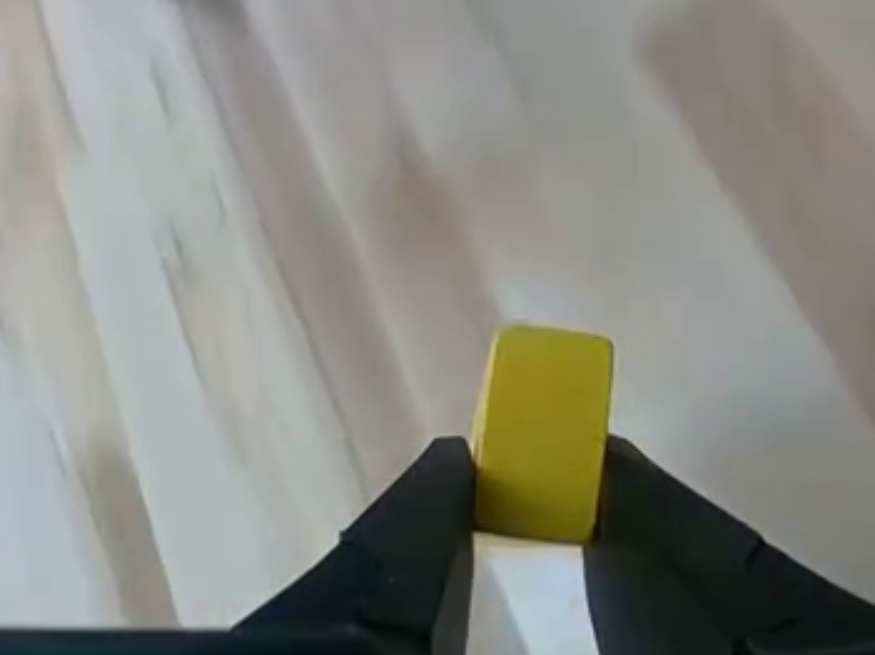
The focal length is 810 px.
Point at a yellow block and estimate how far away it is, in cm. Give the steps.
Position in the image: (539, 429)
Edge pixels: (524, 535), (554, 331)
Apparent size = √((554 − 524)² + (535 − 331)²) = 206 px
True size ≈ 2.5 cm
Depth = focal length × true size ÷ apparent size = 810 × 2.5 ÷ 206 = 9.8 cm
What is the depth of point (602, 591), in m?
0.091
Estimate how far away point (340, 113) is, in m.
0.348
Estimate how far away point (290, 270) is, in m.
0.341
